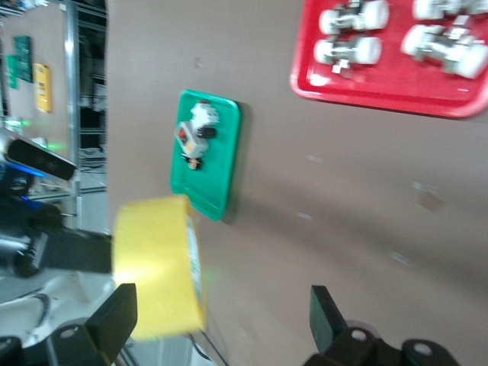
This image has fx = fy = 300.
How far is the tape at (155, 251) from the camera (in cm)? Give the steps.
Physical span ≈ 9.5 cm
Opposite edges: (148, 200), (165, 335)
Span in pixels = √((165 - 148)² + (335 - 200)²) = 136 px
Distance from the camera = focal length · physical span / span in pixels = 300 · 9.5 / 136 = 21.0 cm
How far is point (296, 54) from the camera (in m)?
0.585
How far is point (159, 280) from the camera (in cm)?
19.2
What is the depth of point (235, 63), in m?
0.748
